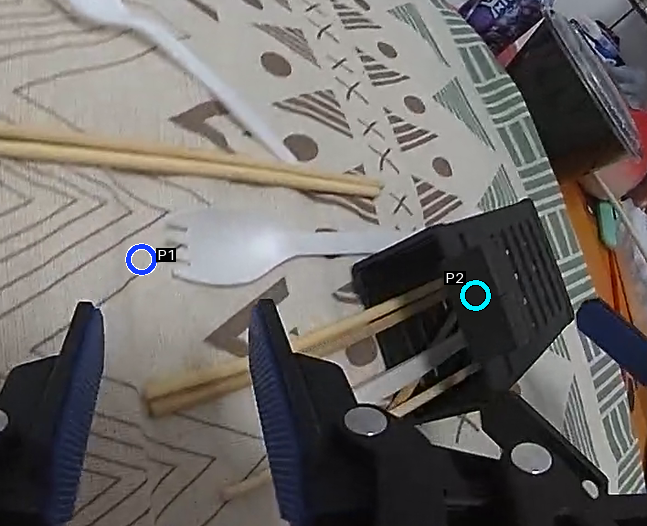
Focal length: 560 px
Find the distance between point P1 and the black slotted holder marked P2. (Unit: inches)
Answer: Somewhere around 4.9 inches.
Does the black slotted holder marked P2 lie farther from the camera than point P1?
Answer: yes
